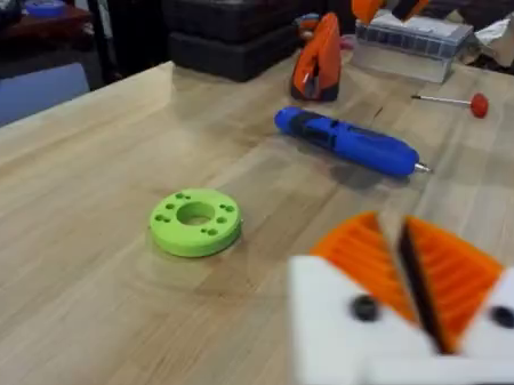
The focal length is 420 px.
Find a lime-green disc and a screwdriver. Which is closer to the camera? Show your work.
Lime-green disc: pixel (195, 216), depth ~ 43.8 cm
Screwdriver: pixel (478, 104), depth ~ 68.1 cm
Compare the depths: 43.8 < 68.1
Closer to the camera: lime-green disc
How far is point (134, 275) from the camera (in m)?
0.375
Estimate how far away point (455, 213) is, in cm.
47.5
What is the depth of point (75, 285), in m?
0.363
